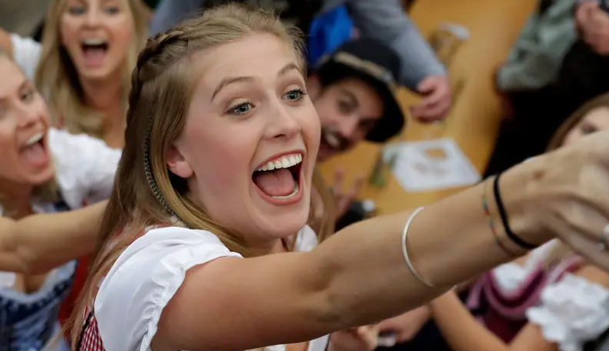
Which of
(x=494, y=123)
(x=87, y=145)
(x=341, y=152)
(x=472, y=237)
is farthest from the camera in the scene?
(x=494, y=123)

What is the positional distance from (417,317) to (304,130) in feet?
3.85

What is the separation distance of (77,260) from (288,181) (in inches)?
41.0

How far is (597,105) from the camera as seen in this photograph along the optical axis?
7.37 ft

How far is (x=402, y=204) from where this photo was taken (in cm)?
256

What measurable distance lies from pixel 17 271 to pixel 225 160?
70 centimetres

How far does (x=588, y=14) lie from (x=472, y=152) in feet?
1.98

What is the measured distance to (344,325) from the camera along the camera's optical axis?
0.79 m

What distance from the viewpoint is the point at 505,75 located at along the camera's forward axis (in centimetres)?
308

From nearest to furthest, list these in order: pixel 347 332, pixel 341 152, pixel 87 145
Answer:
1. pixel 347 332
2. pixel 87 145
3. pixel 341 152

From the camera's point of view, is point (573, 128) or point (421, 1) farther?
point (421, 1)

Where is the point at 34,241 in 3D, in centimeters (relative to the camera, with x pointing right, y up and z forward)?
(-49, -12, 151)

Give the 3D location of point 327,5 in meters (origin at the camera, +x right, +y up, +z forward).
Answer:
(0.08, 0.56, 2.71)

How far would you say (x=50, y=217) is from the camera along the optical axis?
151 cm

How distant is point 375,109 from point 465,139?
0.56 m

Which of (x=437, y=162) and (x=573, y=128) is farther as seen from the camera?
(x=437, y=162)

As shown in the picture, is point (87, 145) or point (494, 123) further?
point (494, 123)

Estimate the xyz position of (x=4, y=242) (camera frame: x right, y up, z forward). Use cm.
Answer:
(-56, -13, 157)

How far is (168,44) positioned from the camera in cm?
117

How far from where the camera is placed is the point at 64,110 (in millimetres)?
2326

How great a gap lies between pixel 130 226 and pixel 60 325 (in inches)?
40.0

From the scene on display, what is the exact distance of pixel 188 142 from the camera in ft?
3.59

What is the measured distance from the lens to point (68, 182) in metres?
1.96
